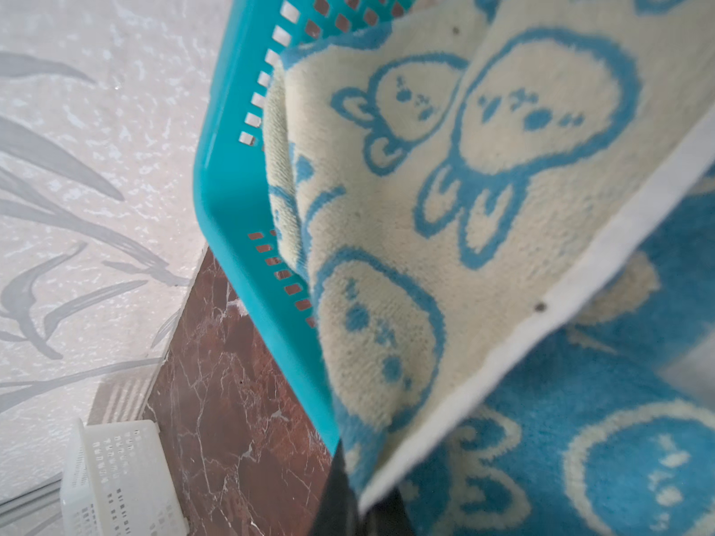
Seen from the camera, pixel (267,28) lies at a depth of 15.2cm.
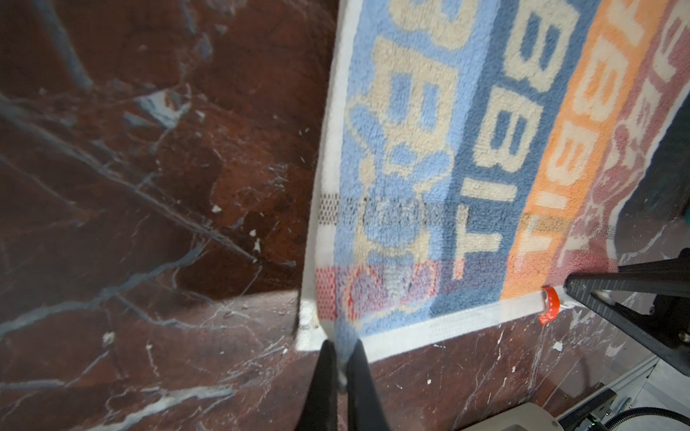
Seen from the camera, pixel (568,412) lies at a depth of 36.7cm.
